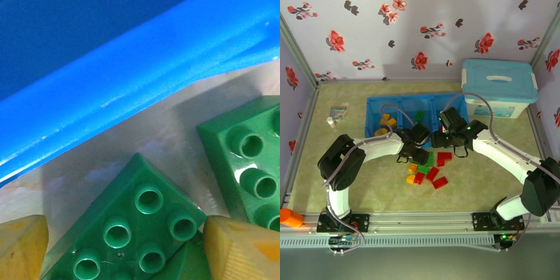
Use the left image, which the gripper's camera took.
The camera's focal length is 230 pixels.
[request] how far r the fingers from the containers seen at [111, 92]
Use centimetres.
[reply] 6.7 cm
